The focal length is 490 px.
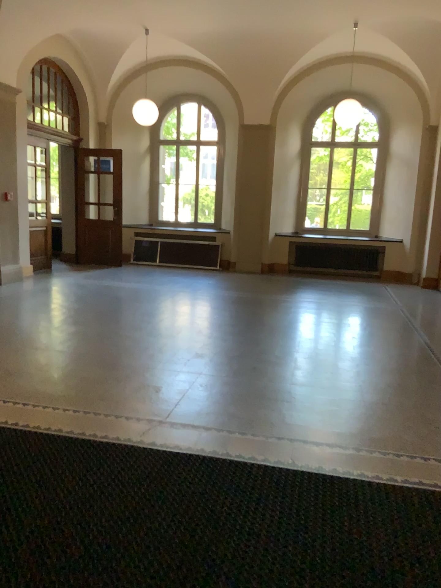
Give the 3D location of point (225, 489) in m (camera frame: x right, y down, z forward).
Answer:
(0.03, 1.07, 2.61)

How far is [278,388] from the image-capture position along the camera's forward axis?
161 inches

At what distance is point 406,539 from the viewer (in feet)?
7.40

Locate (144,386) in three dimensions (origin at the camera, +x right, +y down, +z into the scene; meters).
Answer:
(-0.61, 0.80, 4.02)

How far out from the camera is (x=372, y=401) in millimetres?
3881

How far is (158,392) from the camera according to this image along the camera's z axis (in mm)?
3895

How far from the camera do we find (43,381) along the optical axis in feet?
13.1

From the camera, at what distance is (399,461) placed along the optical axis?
298 cm

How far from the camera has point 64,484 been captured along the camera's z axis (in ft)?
8.46

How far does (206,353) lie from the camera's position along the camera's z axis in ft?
16.1

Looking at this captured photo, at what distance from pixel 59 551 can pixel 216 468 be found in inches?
38.8

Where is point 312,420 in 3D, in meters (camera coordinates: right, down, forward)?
(0.66, 0.95, 3.51)

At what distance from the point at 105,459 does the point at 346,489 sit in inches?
53.9

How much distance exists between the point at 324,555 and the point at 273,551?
218 millimetres

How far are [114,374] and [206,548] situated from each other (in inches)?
90.3

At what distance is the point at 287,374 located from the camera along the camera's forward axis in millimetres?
4418
